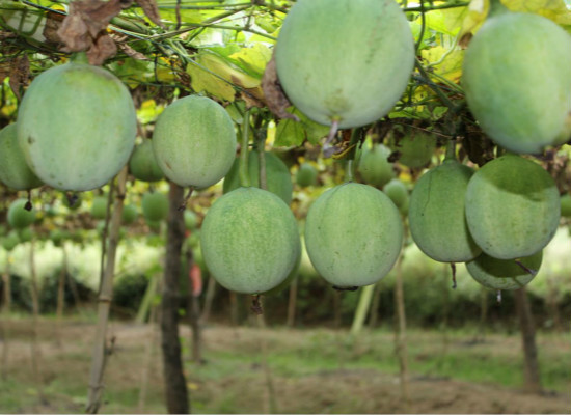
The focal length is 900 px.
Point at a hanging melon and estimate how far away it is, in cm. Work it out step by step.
Location: (77, 126)
Endpoints: (74, 190), (80, 56)
Apparent size = √((80 - 74)² + (190 - 56)²) = 134 px
Actual size ≈ 19.6 cm
Distance from the camera = focal length × actual size / apparent size = 900 × 19.6 / 134 = 131.6 cm
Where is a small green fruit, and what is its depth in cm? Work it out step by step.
Location: (505, 271)
Endpoints: (469, 273), (538, 270)
Apparent size = √((538 - 469)² + (273 - 270)²) = 69 px
Actual size ≈ 12.2 cm
Distance from the camera = focal length × actual size / apparent size = 900 × 12.2 / 69 = 159.1 cm
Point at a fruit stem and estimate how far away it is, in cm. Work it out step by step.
Location: (245, 151)
Endpoints: (243, 186), (247, 109)
Apparent size = √((247 - 243)² + (186 - 109)²) = 77 px
Actual size ≈ 13.8 cm
Distance from the camera = focal length × actual size / apparent size = 900 × 13.8 / 77 = 161.3 cm
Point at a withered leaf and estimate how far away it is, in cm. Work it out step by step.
Location: (275, 92)
Endpoints: (272, 54), (283, 117)
Apparent size = √((283 - 272)² + (117 - 54)²) = 64 px
Actual size ≈ 9.6 cm
Distance from the camera = focal length × actual size / apparent size = 900 × 9.6 / 64 = 135.0 cm
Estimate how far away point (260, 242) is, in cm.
147.6
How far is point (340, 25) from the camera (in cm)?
123.2
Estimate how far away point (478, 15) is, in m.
1.319
